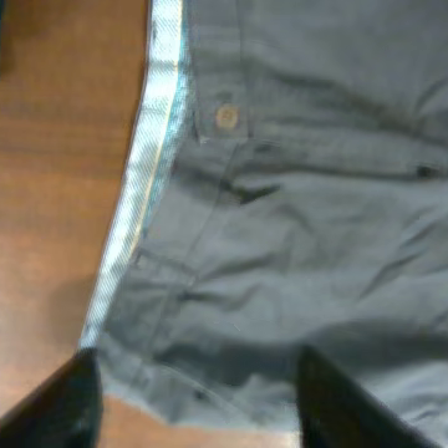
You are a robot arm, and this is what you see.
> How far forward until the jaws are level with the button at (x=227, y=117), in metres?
0.212 m
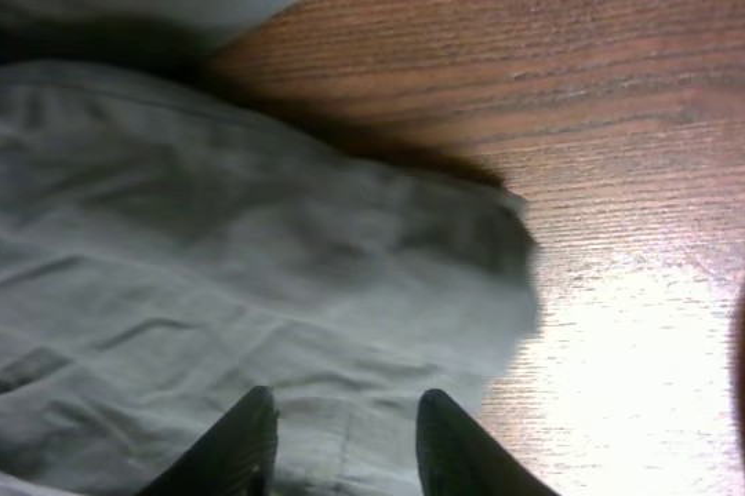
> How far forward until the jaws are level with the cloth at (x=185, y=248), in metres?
0.077 m
